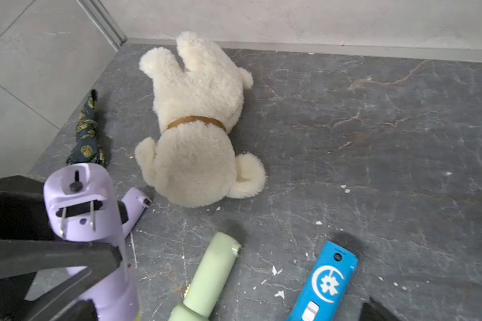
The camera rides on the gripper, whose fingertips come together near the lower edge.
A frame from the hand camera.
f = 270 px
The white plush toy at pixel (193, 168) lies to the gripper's left.
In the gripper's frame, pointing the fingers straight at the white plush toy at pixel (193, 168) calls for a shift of 1.9 in to the left and 2.7 in down.
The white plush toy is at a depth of 12.9 in.
